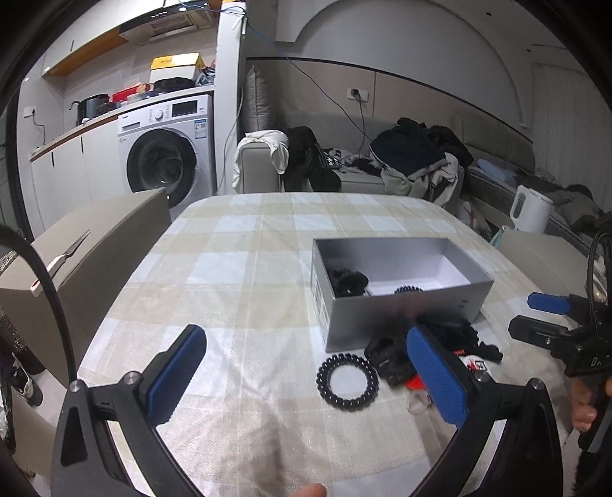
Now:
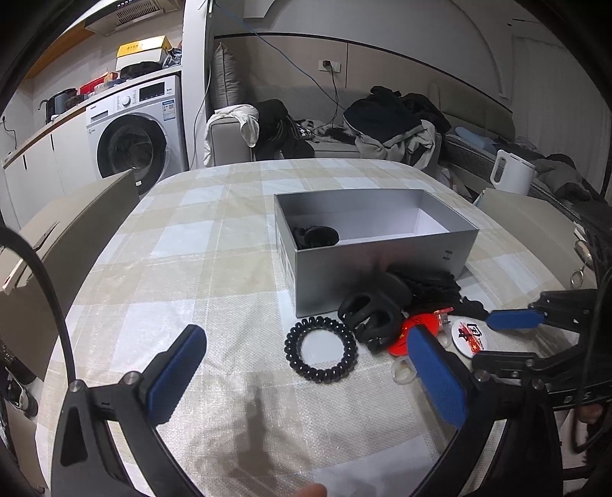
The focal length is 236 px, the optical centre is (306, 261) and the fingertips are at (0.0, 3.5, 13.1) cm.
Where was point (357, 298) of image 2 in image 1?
[382, 339]
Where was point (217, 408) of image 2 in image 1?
[253, 427]
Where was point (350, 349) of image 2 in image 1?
[372, 383]
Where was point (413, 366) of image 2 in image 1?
[424, 399]
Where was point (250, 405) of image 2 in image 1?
[283, 426]
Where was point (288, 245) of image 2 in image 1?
[325, 290]
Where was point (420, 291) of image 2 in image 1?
[438, 336]
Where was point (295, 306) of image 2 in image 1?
[325, 342]
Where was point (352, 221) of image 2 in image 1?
[381, 265]
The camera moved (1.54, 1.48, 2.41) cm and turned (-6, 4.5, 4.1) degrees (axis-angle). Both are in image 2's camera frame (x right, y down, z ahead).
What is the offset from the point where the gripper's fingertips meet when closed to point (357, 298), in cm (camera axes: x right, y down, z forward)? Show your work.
Match in image 1: (382, 339)
Lens distortion: small
Corrected for the turn = (382, 339) rotated by (6, -4.5, -4.1) degrees = (364, 306)
Shift in y = 306 - 298 = 8 px, too small to triangulate
Depth ≈ 16.4 cm
Right of the camera ≈ 3.7 cm
Down from the camera ≈ 2.6 cm
From the fingertips = (right, down, depth) - fingertips = (3.7, 2.6, 16.4) - (0.0, 3.5, 13.1) = (3.7, -0.9, 3.3) cm
Between the fingers? no
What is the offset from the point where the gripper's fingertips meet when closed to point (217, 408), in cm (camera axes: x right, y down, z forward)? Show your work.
Match in image 1: (253, 427)
Lens distortion: too large to triangulate
Depth ≈ 12.0 cm
Right of the camera ≈ -5.6 cm
Down from the camera ≈ 9.3 cm
From the fingertips = (right, down, depth) - fingertips = (-5.6, 9.3, 12.0) - (0.0, 3.5, 13.1) = (-5.6, 5.8, -1.1) cm
Between the fingers? no
